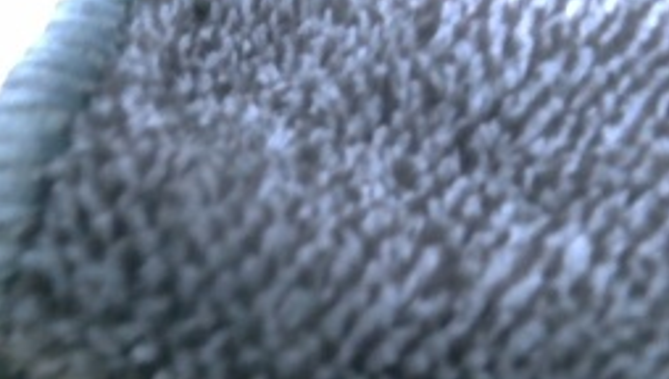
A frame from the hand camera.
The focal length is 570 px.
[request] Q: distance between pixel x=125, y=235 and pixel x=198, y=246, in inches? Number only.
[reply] 0.3
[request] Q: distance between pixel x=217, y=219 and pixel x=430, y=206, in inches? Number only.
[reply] 0.9
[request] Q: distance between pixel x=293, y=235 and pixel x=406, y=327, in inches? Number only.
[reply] 0.6
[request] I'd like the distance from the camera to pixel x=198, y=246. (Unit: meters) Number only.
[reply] 0.056
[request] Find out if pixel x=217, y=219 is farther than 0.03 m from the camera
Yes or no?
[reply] yes
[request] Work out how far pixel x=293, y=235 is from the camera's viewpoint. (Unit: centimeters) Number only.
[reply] 5.7
